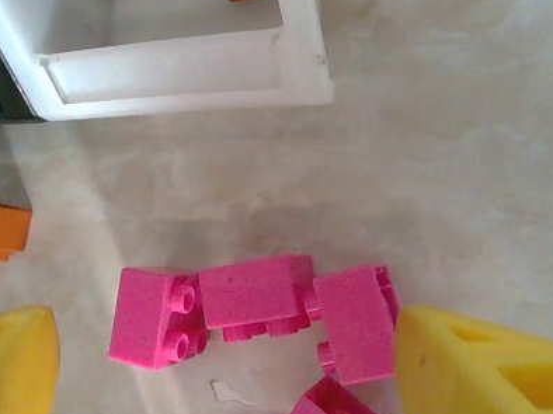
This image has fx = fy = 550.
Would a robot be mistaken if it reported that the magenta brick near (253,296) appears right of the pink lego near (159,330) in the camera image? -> no
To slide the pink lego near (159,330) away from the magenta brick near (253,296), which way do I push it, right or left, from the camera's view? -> left
